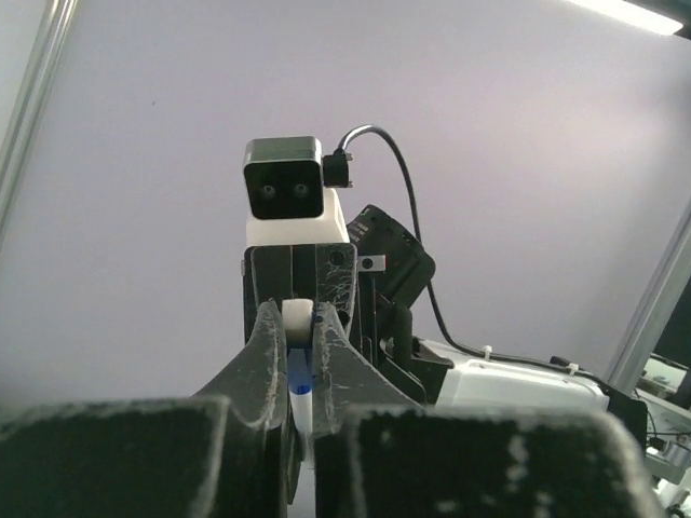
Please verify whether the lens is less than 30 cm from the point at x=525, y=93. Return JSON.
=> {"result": false}
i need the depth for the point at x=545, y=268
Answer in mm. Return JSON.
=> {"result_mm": 746}
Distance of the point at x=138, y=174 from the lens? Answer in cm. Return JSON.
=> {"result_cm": 75}
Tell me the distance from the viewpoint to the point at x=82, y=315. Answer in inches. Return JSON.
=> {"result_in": 30}
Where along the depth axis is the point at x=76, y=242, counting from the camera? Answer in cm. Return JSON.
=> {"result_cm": 76}
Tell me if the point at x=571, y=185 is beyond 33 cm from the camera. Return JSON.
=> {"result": true}
